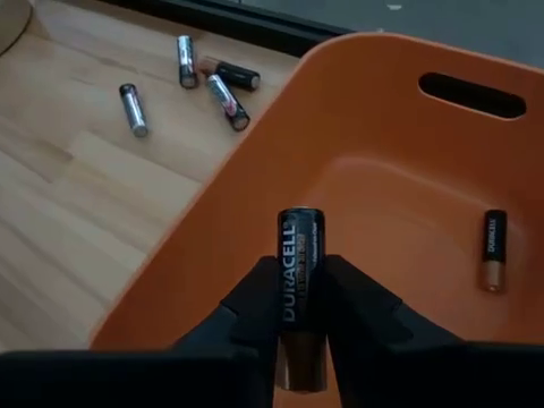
Someone ordered these by distance from the lens, farthest first: the dark battery located at (243, 78), then the black-and-copper battery located at (300, 253). Is that correct or wrong? Return JSON.
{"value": "correct"}
To make the black-and-copper battery located at (300, 253) as far from the camera as the dark battery located at (243, 78), which way would the black-and-copper battery located at (300, 253) need to move, away from the camera or toward the camera? Return JSON.
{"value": "away from the camera"}
